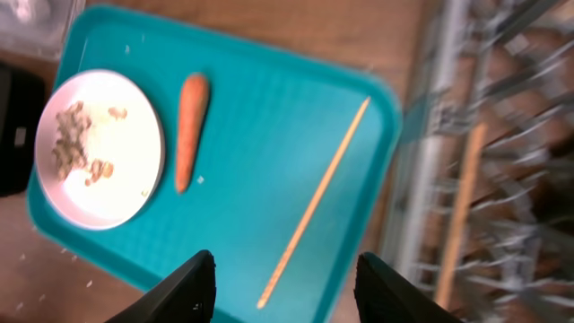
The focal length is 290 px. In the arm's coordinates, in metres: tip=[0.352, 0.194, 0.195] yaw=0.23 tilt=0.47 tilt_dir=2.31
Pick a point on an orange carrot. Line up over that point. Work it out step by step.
Orange carrot: at (190, 130)
Where the gripper would land: (333, 191)
Offset right in the picture ≈ -0.149 m
Offset up in the picture ≈ 0.062 m
Picture right, in the arm's axes = (cos(yaw), sin(yaw)) = (cos(0.23), sin(0.23)) = (0.974, 0.228)
Picture up, in the arm's axes = (-sin(yaw), cos(yaw)) = (-0.228, 0.974)
Move = offset right × picture right + offset up × picture up = -0.149 × (0.974, 0.228) + 0.062 × (-0.228, 0.974) = (-0.159, 0.026) m
New position = tip + move = (0.352, 0.194) + (-0.159, 0.026) = (0.193, 0.220) m
Length of the move = √((-0.159)² + 0.026²) = 0.161 m
Lined up already (within 0.02 m)? 0.161 ≥ 0.02, so no
